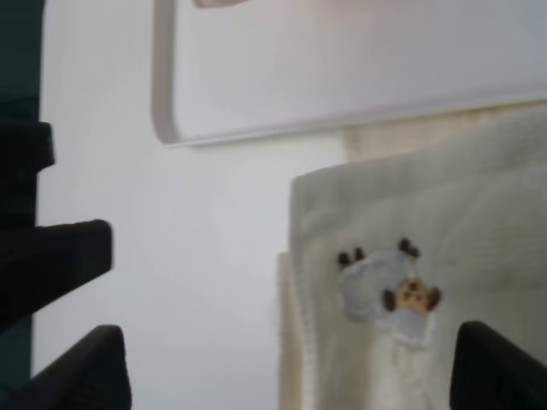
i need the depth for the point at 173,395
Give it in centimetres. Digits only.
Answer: 39.0
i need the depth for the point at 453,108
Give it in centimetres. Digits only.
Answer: 21.0
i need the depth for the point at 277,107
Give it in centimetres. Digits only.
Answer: 28.2
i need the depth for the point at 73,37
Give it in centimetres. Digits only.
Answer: 56.0
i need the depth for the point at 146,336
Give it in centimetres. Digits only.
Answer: 43.0
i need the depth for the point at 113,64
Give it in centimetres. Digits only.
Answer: 46.8
